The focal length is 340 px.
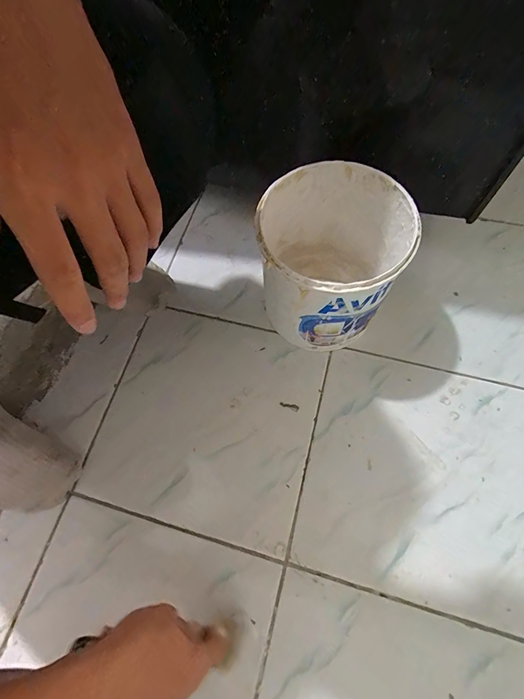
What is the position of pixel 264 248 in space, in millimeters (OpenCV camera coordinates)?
(3, -110, 368)

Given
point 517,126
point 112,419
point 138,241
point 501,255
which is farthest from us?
point 501,255

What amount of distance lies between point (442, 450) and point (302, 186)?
0.396 metres

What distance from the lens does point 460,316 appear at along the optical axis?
53.3 centimetres

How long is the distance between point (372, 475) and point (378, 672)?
205mm

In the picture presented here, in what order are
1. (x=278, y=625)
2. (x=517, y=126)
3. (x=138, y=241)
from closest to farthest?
(x=138, y=241)
(x=517, y=126)
(x=278, y=625)

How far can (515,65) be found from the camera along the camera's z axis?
195mm

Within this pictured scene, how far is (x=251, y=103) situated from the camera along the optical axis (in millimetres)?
481

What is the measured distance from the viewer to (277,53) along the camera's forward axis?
0.407 metres

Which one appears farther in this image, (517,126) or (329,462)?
(329,462)

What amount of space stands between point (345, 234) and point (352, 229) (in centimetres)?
1.5

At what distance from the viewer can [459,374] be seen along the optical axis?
0.495 meters

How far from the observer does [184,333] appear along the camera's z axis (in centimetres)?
54.9

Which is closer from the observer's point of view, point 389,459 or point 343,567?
point 343,567

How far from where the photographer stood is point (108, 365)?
1.754ft

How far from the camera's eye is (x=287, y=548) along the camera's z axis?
42.3 cm

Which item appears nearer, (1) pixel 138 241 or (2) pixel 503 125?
(1) pixel 138 241

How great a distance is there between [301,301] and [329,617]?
368mm

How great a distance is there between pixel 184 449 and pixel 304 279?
11.38 inches

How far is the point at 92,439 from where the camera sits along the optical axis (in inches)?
18.95

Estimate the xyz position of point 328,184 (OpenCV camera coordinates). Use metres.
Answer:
(0.087, -0.215, 0.441)

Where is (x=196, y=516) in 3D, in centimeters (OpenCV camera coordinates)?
(-8.5, 21.7, 43.9)

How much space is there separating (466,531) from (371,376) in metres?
0.220
